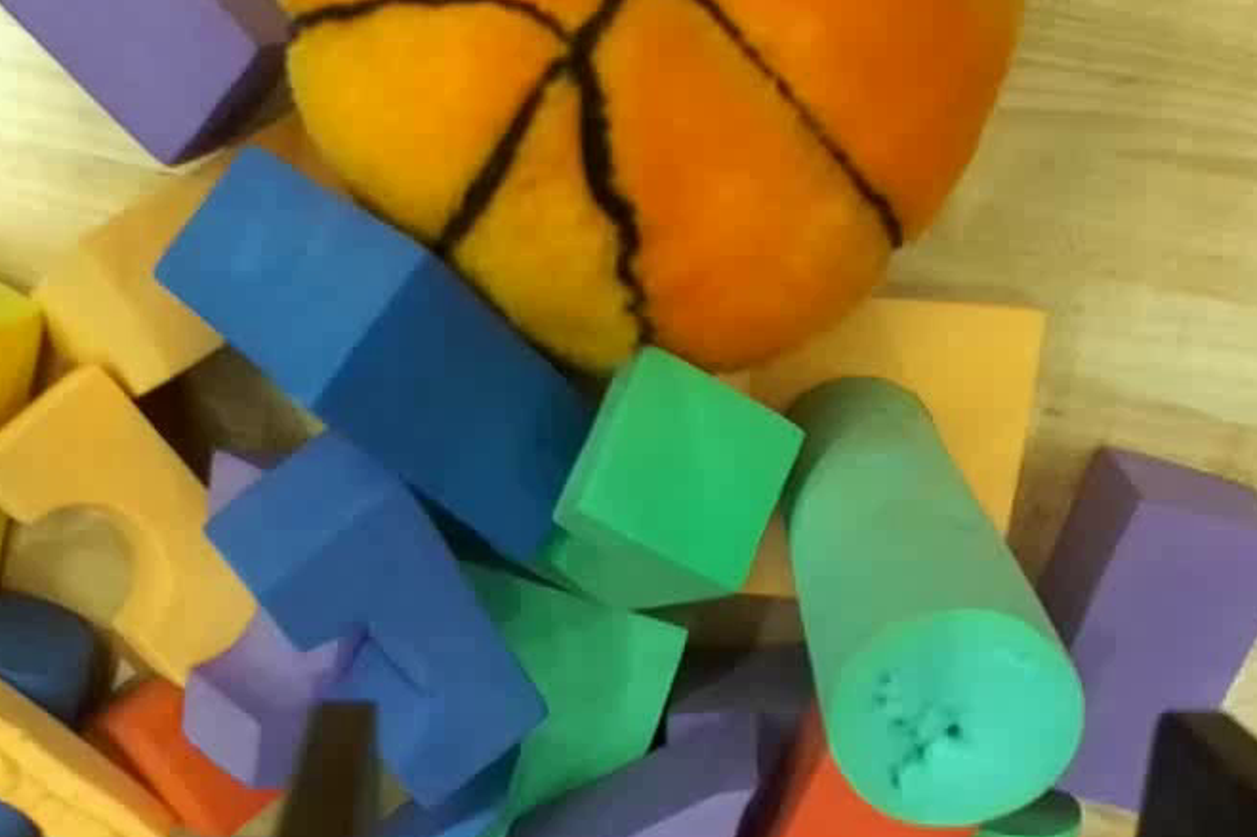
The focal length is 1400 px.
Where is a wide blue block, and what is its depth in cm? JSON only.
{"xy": [330, 546], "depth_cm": 27.6}
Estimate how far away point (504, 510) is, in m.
0.29
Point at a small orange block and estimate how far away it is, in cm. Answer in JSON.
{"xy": [136, 727], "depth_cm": 38.3}
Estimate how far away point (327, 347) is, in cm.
25.7
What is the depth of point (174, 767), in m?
0.38
